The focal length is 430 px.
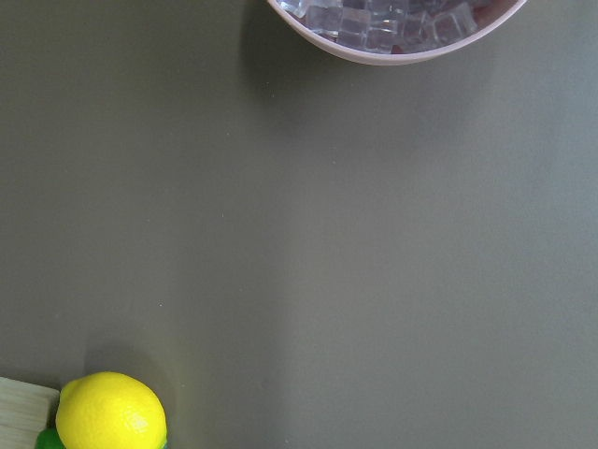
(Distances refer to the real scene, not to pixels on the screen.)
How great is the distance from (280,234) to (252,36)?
0.550 ft

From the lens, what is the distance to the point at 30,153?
1.240 feet

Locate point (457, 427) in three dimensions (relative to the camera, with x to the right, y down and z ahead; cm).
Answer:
(13.6, 17.7, 37.4)

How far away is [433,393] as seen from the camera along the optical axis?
1.224ft

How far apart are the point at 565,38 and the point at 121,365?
1.534 ft

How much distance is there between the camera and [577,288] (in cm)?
36.0

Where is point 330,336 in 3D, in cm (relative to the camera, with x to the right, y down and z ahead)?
(2.6, 9.8, 37.5)

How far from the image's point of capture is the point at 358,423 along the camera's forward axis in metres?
0.379

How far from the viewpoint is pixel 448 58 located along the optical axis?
0.354 meters

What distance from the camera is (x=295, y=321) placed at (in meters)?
0.376

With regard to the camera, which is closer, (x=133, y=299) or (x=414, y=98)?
(x=414, y=98)

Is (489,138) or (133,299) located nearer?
(489,138)

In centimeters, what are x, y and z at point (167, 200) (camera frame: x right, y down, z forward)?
(-11.5, -1.9, 37.4)

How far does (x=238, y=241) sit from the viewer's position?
37.3 centimetres

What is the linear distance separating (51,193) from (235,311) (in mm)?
192

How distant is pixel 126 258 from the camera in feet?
1.247

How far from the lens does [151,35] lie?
36.5 centimetres

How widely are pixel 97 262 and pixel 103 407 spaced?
0.396 feet

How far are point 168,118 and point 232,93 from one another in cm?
5.9

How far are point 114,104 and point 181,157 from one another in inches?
2.90
